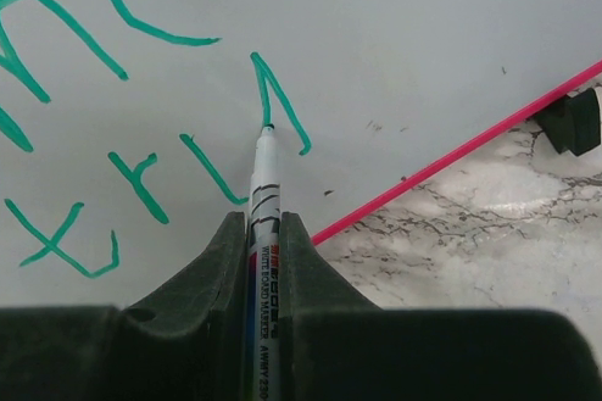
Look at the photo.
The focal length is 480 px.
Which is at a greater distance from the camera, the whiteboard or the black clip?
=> black clip
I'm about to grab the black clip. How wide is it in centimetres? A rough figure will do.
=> 3
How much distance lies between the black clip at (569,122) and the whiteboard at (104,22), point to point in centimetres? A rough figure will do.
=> 19
